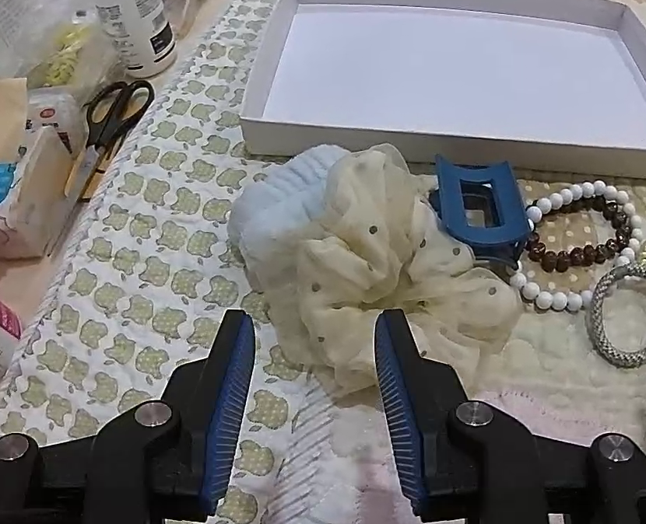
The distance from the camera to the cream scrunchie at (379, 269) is 22.0 cm.
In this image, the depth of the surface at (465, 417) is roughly 7.9 cm.
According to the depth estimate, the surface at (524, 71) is 34.0 cm from the camera.
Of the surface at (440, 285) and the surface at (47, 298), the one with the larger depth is the surface at (47, 298).
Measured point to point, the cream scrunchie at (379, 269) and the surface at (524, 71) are 23.9 cm apart.
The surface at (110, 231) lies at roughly 28.6 cm from the camera.
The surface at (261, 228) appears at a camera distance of 23.8 cm.
